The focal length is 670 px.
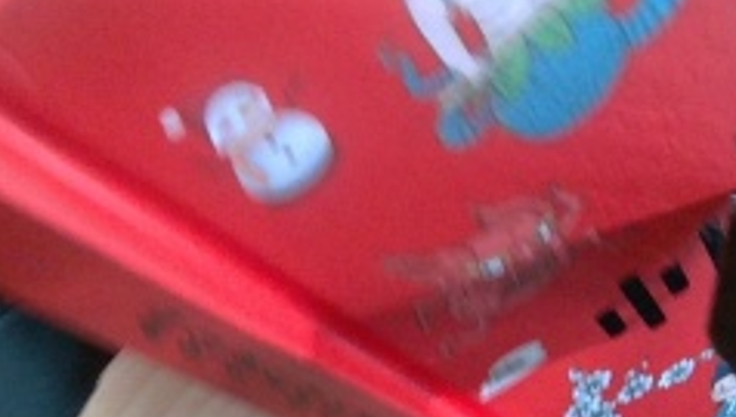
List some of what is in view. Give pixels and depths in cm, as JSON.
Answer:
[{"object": "red book", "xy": [465, 69], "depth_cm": 7.7}]

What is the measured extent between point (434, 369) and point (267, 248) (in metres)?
0.046

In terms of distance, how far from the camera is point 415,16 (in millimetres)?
73

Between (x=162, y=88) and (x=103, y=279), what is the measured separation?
21 millimetres

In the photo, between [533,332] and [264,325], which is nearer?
[264,325]

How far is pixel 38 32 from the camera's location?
66 millimetres

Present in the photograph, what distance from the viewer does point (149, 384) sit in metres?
0.204

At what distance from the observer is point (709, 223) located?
99mm

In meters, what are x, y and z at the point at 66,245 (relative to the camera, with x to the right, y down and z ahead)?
(-0.030, 0.004, 0.066)

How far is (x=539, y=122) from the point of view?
8.3 cm

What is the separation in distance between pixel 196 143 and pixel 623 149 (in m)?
0.054

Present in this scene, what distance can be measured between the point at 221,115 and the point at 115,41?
13 mm

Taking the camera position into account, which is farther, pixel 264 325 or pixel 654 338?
pixel 654 338

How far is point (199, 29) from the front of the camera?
6.9 centimetres

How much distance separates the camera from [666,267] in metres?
0.112

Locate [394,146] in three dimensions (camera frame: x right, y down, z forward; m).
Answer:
(0.003, -0.007, 0.081)

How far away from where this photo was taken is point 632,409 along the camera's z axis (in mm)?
137

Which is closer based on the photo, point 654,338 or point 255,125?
point 255,125
